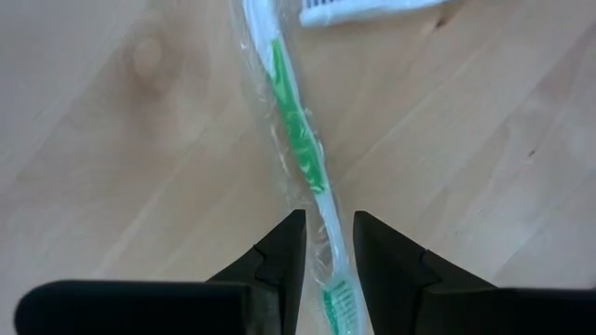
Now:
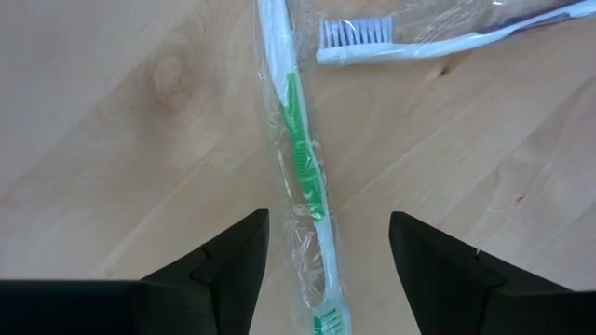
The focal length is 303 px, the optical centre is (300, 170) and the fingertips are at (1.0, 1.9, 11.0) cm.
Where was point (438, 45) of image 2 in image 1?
out of view
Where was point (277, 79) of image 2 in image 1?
[260, 48]
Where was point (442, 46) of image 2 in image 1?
out of view
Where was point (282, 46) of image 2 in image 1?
[262, 10]
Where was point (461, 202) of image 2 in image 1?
[469, 161]
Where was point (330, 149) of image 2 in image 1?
[324, 117]
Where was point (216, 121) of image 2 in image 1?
[204, 100]
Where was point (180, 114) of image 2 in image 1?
[166, 97]
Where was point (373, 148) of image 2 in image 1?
[371, 112]
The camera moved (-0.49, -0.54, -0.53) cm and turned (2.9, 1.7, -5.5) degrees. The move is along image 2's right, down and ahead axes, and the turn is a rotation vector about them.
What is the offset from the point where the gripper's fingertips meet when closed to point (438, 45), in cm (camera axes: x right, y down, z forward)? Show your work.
In image 1: out of view, so can't triangulate
Depth by eye ≈ 12.8 cm
Right of the camera = (x - centre x) · depth / focal length = (438 - 300) · 12.8 / 303 = 5.8 cm
Down from the camera = (y - centre y) · depth / focal length = (45 - 170) · 12.8 / 303 = -5.3 cm
From the fingertips = (right, down, depth) - fingertips = (5.8, -5.3, 12.8) - (1.0, 1.9, 11.0) = (4.8, -7.2, 1.8) cm
Between the fingers? no
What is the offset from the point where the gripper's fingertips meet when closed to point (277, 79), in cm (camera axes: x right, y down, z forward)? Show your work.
In image 1: (260, 48)
Lens distortion: small
Without the rotation = (260, 48) rotated by (-2.9, -1.7, 5.5) degrees = (263, 61)
Shift in y = 61 - 79 = -18 px
Pixels from centre = 61 - 170 = -109 px
Depth = (focal length · move down - pixels from centre · move ahead) / shift = (303 · (-0.54) - (-109) · (-0.53)) / (-18) = (-163.62 - 57.77) / (-18) = -221.39 / (-18) = 12.3 cm
Right of the camera = (x - centre x) · depth / focal length = (277 - 300) · 12.3 / 303 = -0.9 cm
Down from the camera = (y - centre y) · depth / focal length = (79 - 170) · 12.3 / 303 = -3.7 cm
From the fingertips = (right, down, depth) - fingertips = (-0.9, -3.7, 12.3) - (1.0, 1.9, 11.0) = (-1.9, -5.6, 1.3) cm
Between the fingers? no
